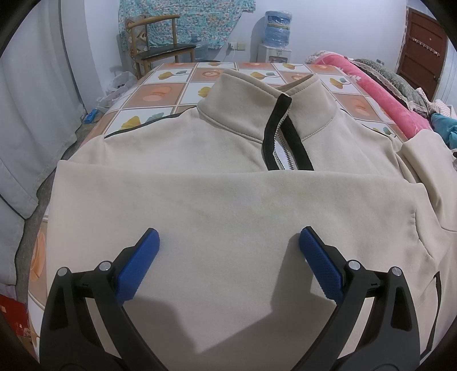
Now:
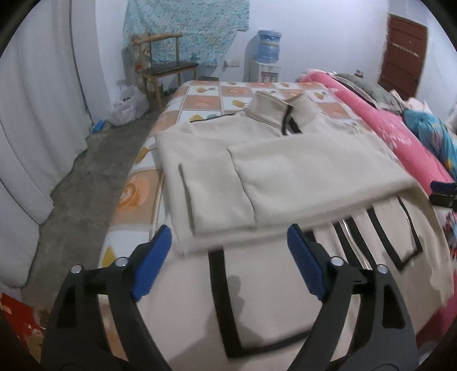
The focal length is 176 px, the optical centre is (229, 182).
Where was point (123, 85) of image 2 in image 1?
[118, 71]
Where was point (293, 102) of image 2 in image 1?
[295, 90]
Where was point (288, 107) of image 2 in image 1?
[283, 99]
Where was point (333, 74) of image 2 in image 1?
[352, 59]
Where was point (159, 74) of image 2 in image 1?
[149, 58]
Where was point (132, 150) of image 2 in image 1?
hidden
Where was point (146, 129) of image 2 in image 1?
hidden
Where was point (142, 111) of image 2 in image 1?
hidden
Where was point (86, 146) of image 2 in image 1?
[76, 138]
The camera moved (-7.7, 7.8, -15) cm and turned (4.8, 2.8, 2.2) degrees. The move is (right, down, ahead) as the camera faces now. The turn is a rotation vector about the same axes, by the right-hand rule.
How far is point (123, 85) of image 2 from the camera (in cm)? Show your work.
In image 1: (118, 71)
Lens distortion: too large to triangulate
Estimated depth ≈ 139.0 cm
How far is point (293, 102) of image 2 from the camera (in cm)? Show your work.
In image 1: (295, 90)
Lens distortion: too large to triangulate
Estimated depth ≈ 32.5 cm
